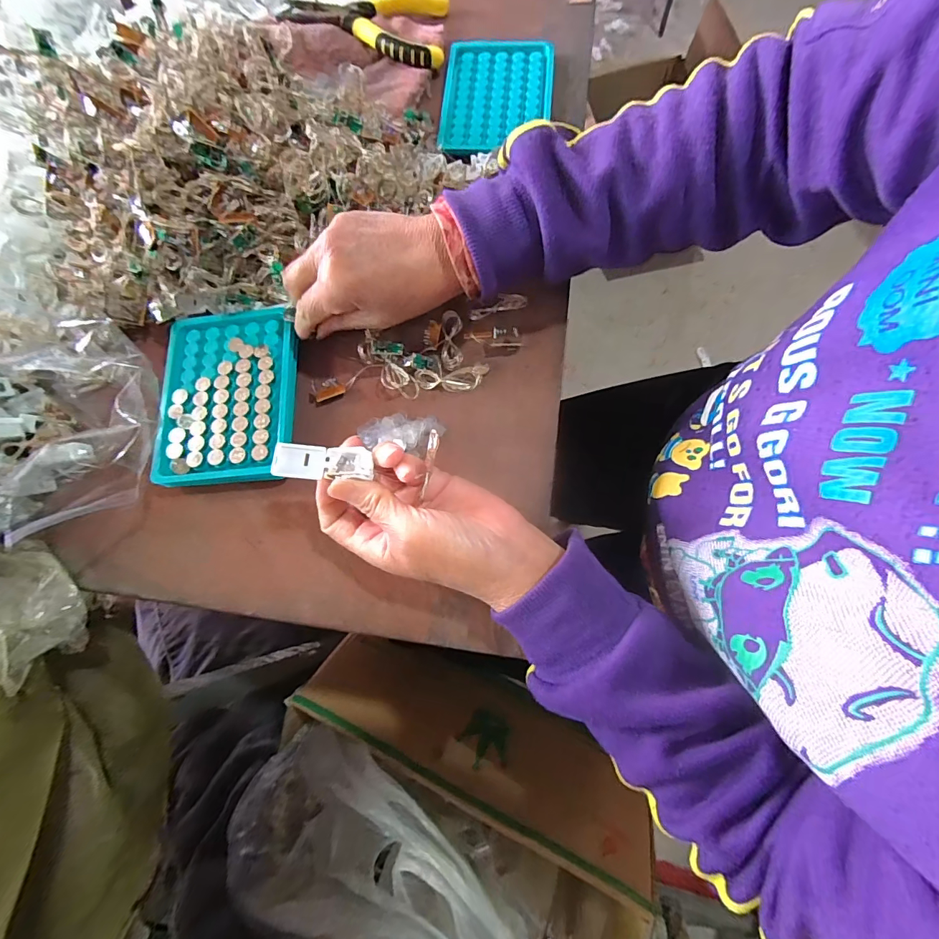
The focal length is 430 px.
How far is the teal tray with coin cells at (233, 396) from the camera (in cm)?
31.5
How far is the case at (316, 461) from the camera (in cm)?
24.4
